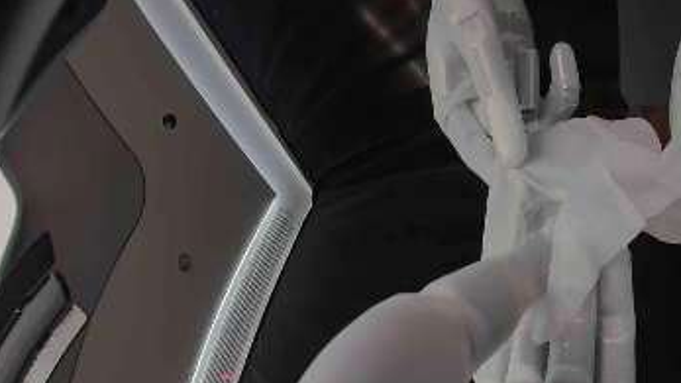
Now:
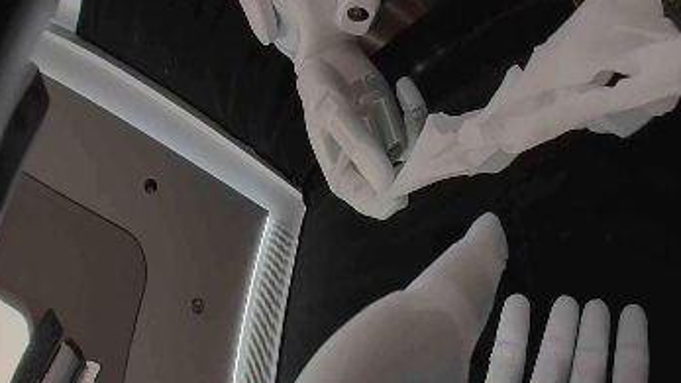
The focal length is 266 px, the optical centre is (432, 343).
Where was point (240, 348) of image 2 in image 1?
[216, 321]
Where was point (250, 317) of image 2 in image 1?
[233, 293]
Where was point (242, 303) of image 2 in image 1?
[228, 276]
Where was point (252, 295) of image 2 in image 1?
[240, 272]
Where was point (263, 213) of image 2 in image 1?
[271, 194]
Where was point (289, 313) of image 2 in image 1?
[272, 303]
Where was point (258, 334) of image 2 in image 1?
[236, 314]
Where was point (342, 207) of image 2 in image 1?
[349, 223]
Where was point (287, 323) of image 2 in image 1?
[268, 312]
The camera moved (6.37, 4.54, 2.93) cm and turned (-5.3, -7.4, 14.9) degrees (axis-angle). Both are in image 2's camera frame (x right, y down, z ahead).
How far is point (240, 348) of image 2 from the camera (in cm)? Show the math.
Match in image 1: (216, 321)
Lens distortion: too large to triangulate
Depth by eye ~ 115.7 cm
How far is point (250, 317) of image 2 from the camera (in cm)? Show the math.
Match in image 1: (233, 293)
Lens distortion: too large to triangulate
Depth by eye ~ 119.9 cm
